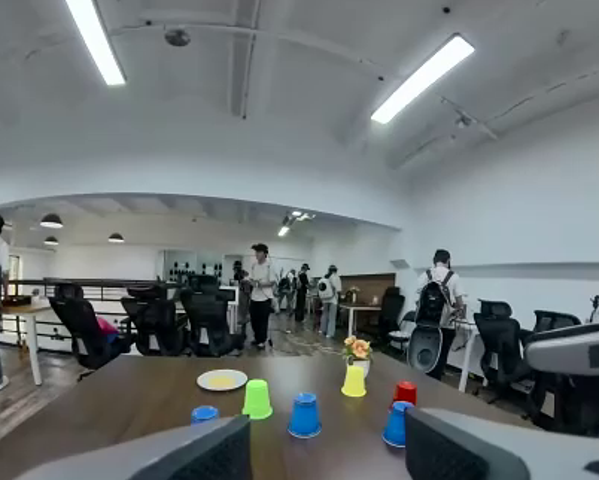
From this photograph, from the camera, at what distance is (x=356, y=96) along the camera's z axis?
104.92 inches

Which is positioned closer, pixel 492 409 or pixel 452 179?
pixel 492 409

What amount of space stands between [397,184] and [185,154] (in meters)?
3.17

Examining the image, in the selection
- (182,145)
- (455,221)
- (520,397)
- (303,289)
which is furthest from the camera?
(303,289)

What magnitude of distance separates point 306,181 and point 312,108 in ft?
3.30

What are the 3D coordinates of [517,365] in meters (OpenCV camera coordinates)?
(1.848, 0.950, 1.176)

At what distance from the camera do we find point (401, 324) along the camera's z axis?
319.0 centimetres

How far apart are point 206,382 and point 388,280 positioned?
12.775 ft

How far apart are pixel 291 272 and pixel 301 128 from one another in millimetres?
3188

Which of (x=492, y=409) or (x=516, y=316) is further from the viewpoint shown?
(x=516, y=316)

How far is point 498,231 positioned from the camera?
78.80 inches

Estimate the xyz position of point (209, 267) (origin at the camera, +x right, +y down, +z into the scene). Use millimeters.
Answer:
(-2015, 555, 4921)

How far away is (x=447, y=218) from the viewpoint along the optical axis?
2760mm

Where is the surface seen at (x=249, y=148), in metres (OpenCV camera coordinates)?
(-0.689, -1.277, 3.160)

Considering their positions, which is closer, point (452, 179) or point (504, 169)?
point (504, 169)

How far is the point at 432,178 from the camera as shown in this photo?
10.277 ft

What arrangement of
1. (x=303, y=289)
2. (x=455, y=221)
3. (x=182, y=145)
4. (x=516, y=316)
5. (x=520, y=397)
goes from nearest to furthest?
1. (x=520, y=397)
2. (x=516, y=316)
3. (x=455, y=221)
4. (x=182, y=145)
5. (x=303, y=289)

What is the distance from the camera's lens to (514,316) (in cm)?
164.0

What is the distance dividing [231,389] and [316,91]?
3179 millimetres

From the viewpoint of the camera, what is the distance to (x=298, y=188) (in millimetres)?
3217

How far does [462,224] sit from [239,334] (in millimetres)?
3001

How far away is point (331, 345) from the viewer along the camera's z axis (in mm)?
3660

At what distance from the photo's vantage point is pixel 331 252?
5517 millimetres
